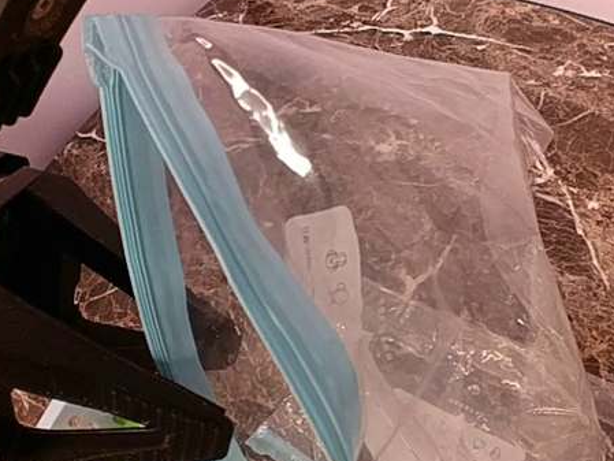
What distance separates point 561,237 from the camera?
0.274 m

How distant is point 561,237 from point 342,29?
0.320 m

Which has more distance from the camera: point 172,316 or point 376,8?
point 376,8

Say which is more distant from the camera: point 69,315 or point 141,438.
point 69,315

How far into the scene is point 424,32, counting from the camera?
0.427 m

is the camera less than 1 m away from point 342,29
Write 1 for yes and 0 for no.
1

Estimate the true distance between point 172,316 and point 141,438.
0.032 m

